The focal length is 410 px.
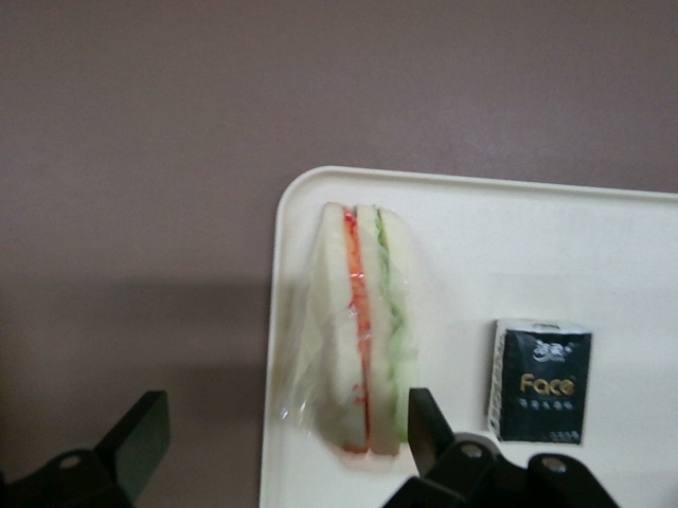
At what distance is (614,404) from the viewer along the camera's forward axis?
283 mm

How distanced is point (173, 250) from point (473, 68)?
0.231m

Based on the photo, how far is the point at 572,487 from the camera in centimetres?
9.1

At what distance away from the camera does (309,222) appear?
0.271 meters

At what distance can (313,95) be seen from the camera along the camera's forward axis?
268 mm

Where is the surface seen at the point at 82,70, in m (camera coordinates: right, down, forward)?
(-0.169, -0.123, 0.265)

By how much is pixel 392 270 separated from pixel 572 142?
149 mm

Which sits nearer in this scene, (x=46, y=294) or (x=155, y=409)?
(x=155, y=409)

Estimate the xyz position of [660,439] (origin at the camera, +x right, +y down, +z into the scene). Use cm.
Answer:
(22.2, 12.6, 28.5)

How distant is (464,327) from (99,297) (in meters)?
0.248

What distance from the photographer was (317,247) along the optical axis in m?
0.265

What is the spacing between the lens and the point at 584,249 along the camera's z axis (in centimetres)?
27.5

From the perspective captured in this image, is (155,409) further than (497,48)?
No

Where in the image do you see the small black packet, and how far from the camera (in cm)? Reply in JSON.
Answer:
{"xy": [540, 381], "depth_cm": 25.6}

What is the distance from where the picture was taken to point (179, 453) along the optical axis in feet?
0.933

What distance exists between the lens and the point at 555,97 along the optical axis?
0.880 feet

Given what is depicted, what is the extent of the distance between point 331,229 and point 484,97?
5.26 inches
